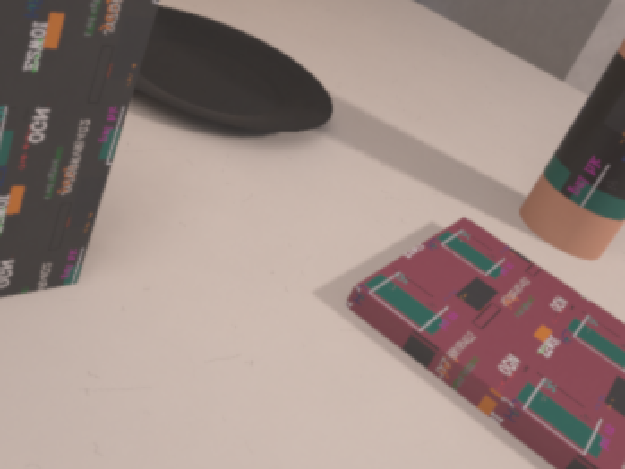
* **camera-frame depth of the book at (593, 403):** 405 mm
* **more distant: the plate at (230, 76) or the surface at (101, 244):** the plate at (230, 76)
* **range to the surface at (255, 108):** 583 mm
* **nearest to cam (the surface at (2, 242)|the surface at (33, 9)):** the surface at (33, 9)
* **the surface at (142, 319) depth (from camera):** 347 mm
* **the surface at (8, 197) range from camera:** 292 mm
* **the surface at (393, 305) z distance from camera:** 409 mm
